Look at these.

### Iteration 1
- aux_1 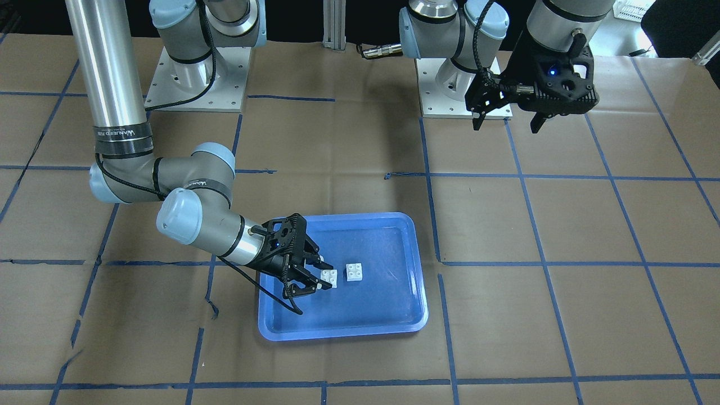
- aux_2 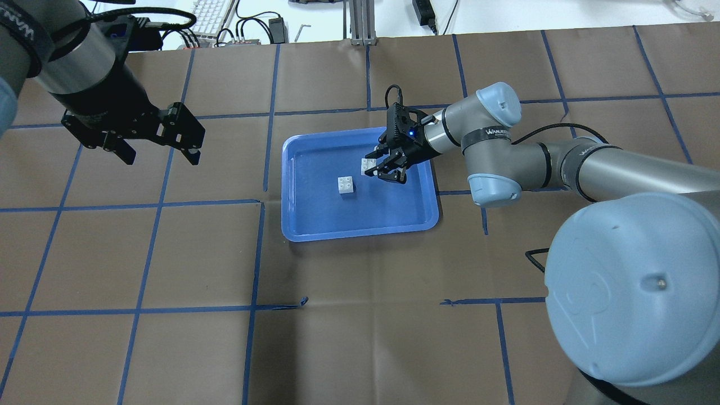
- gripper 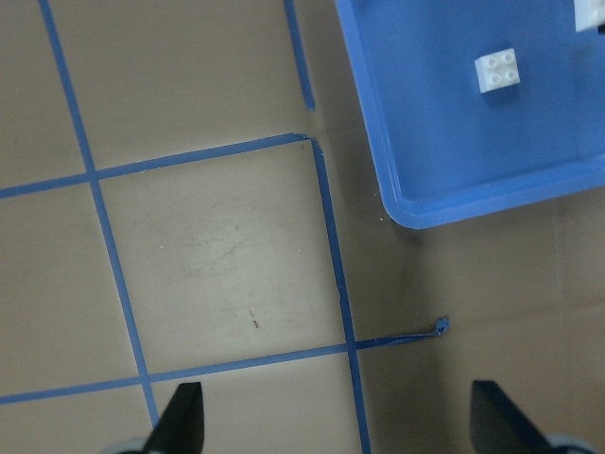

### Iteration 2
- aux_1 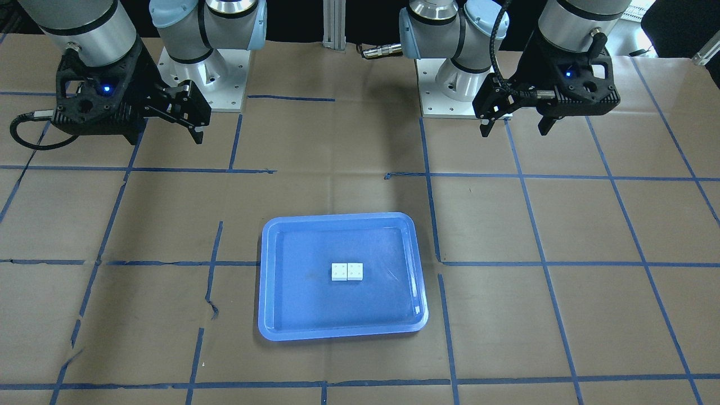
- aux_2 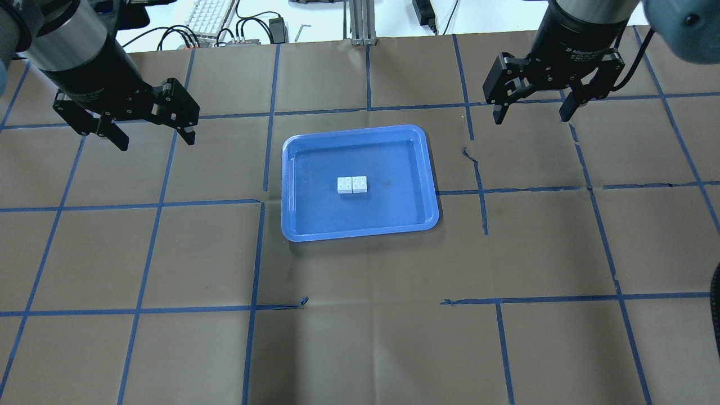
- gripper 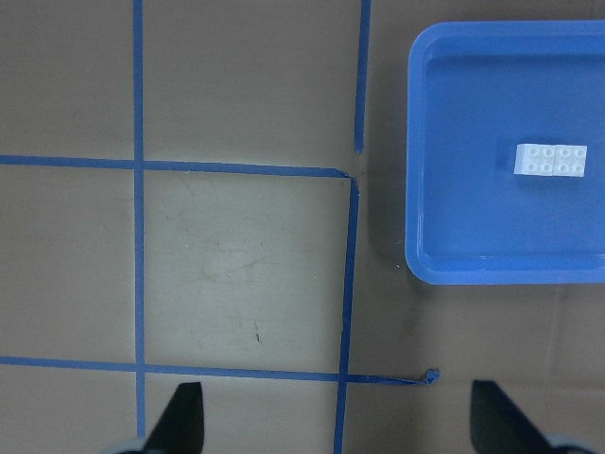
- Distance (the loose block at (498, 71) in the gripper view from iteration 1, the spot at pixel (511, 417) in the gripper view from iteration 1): 15.8 inches
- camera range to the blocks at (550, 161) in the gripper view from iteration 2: 17.9 inches
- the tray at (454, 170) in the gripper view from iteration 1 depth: 18.3 inches
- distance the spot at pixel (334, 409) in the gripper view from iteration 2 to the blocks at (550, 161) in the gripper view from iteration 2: 14.5 inches
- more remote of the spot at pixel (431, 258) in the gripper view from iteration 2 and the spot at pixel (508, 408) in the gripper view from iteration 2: The spot at pixel (431, 258) in the gripper view from iteration 2
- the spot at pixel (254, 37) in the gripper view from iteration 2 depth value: 18.2 inches
